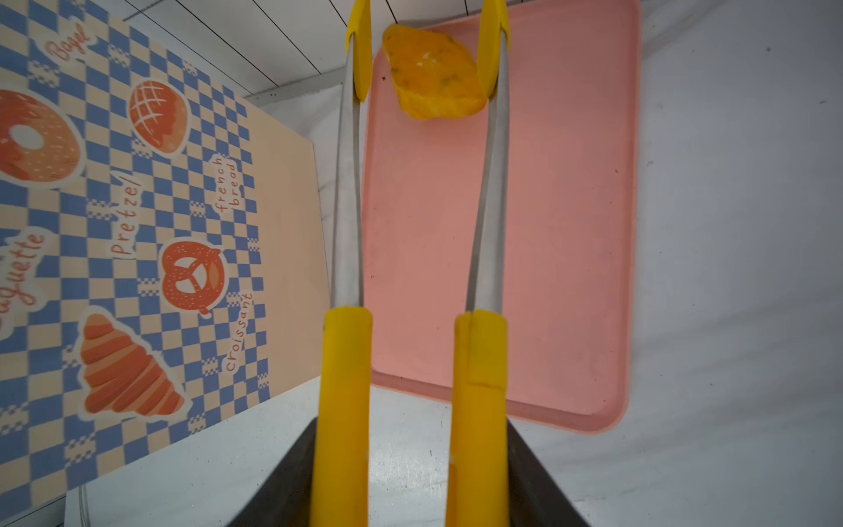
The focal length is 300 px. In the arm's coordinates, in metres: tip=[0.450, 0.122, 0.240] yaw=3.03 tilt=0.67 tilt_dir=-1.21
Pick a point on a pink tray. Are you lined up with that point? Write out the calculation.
Pink tray: pixel (575, 52)
Going straight down, the gripper lands at: (411, 432)
Offset right in the image ≈ 0.092 m
Offset up in the image ≈ 0.264 m
Image right, in the arm's axes = (cos(yaw), sin(yaw)) = (cos(3.03), sin(3.03)) = (-0.994, 0.111)
Image up, in the arm's axes = (-sin(yaw), cos(yaw)) = (-0.111, -0.994)
Move = offset right × image right + offset up × image up = 0.092 × (-0.994, 0.111) + 0.264 × (-0.111, -0.994) = (-0.121, -0.252) m
Goal = tip + move = (0.450, 0.122) + (-0.121, -0.252) = (0.329, -0.130) m
Distance to move = √((-0.121)² + (-0.252)²) = 0.280 m
Lined up (within 0.02 m)? 0.280 ≥ 0.02, so no
